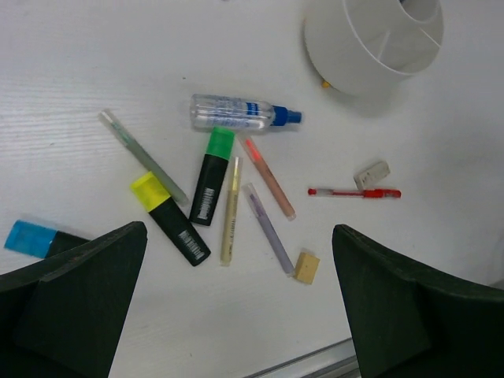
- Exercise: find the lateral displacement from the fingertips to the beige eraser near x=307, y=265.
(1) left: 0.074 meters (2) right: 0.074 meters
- 2
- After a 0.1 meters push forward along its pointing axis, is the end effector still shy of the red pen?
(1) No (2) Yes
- 2
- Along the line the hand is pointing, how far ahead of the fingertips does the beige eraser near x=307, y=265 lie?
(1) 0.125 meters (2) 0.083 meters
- 2
